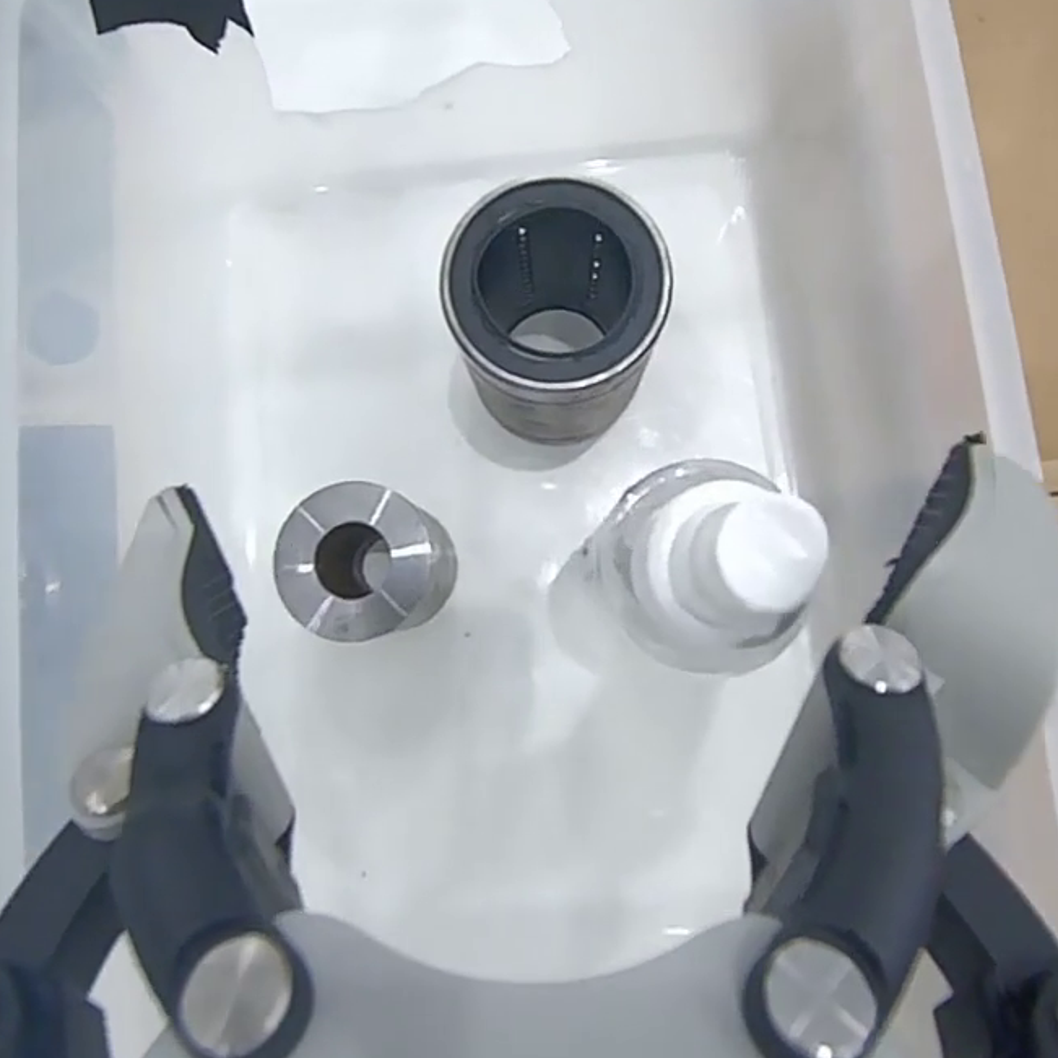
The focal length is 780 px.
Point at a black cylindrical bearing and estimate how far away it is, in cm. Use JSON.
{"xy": [558, 278], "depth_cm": 21.5}
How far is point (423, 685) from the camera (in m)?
0.226
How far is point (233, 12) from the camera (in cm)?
17.4
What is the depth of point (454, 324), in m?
0.170
